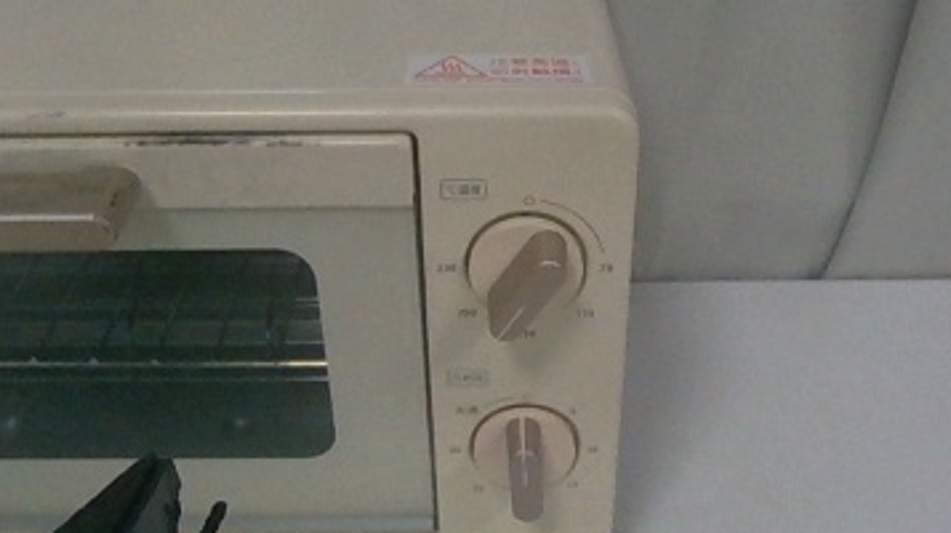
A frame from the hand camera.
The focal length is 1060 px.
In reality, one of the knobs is 3.4 centimetres wide.
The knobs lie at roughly 30.7 centimetres from the camera.
